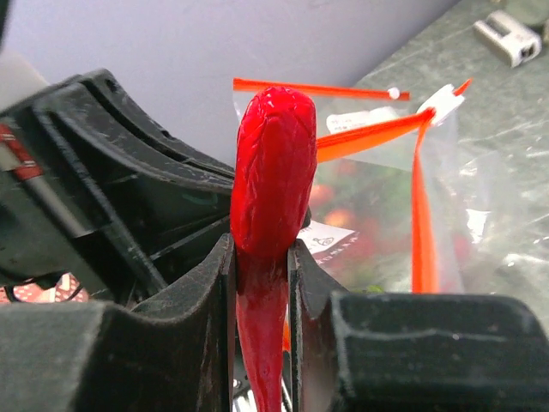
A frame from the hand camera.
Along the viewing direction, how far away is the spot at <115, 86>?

about 15.2 cm

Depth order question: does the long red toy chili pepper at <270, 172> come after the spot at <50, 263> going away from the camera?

no

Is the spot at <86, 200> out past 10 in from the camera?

no

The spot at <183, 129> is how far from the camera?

about 58.1 cm

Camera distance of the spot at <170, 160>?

about 15.2 cm

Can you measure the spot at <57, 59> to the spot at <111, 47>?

about 7.2 cm

